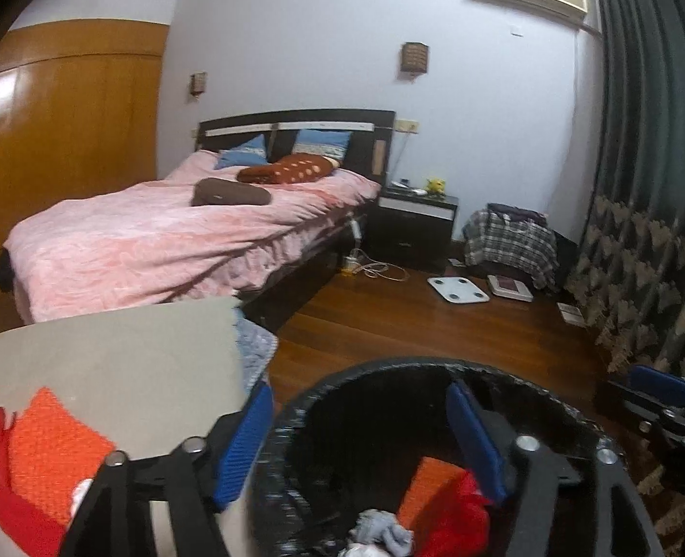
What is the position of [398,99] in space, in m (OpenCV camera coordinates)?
(0.378, -1.295, 1.824)

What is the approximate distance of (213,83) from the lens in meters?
2.269

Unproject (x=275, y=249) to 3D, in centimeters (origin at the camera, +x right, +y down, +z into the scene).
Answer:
(-25.5, -11.0, 110.0)

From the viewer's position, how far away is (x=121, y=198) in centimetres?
132.0

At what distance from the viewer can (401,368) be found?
1.005 feet

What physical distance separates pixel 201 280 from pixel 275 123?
1.913m

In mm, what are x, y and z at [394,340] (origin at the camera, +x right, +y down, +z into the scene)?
(210, 252, 1182)

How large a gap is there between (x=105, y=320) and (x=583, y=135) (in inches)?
100.04

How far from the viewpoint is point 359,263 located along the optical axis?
1.847m

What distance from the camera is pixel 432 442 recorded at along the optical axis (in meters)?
0.307

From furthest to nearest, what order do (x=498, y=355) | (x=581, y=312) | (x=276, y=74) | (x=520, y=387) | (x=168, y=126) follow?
(x=168, y=126), (x=276, y=74), (x=581, y=312), (x=498, y=355), (x=520, y=387)

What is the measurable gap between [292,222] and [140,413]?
990 mm

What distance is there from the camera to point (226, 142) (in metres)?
2.363

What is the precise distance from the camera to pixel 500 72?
148.0cm

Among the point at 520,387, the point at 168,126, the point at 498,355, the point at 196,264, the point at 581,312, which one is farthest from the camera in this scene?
the point at 168,126

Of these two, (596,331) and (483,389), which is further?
(596,331)

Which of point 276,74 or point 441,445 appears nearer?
point 441,445

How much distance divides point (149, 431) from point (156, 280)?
1.681 ft

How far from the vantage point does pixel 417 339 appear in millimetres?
1197

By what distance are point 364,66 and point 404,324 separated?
1.883 metres

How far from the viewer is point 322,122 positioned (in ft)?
6.610

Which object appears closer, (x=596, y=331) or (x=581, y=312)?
(x=596, y=331)

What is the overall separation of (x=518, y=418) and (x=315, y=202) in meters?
1.183
